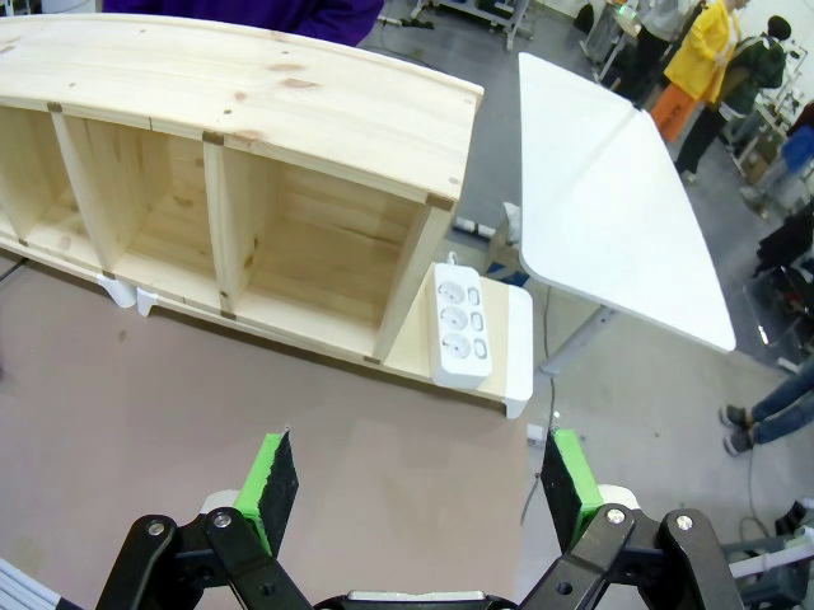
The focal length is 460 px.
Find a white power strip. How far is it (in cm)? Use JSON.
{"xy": [459, 336], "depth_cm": 58.4}
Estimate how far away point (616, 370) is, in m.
1.94
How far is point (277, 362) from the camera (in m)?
0.60
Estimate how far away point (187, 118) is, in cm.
32.6
